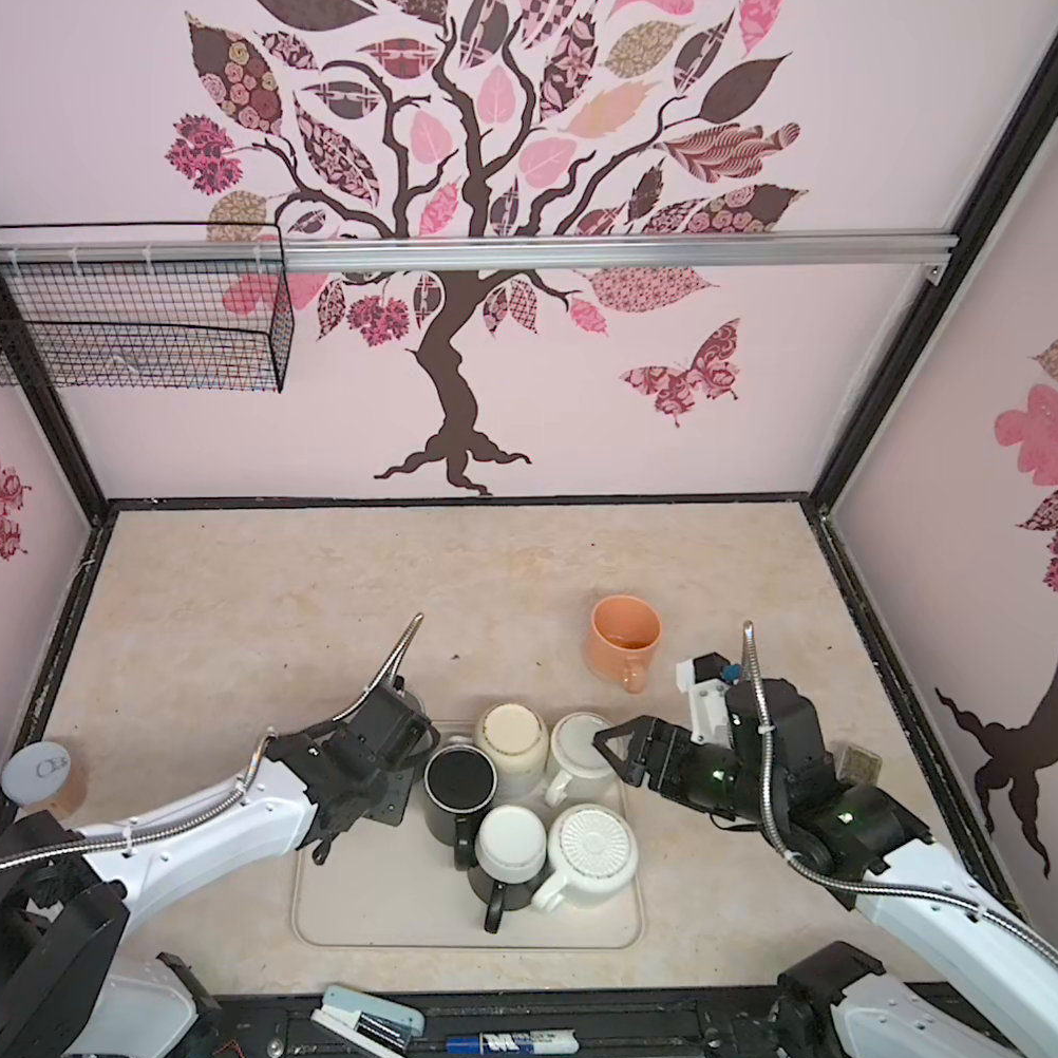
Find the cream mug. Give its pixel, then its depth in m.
(516, 733), 0.875 m
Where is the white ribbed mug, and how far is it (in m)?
(593, 847), 0.798 m
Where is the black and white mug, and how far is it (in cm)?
(511, 847), 78.7 cm
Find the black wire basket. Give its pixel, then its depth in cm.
(70, 306), 97.3 cm
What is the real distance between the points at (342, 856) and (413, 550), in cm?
48.0
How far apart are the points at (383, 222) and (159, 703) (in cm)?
67.2
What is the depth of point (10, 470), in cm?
102.6
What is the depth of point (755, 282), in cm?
102.0
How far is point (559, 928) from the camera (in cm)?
81.9
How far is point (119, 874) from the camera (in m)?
0.457
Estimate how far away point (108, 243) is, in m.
0.931
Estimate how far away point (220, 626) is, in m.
1.092
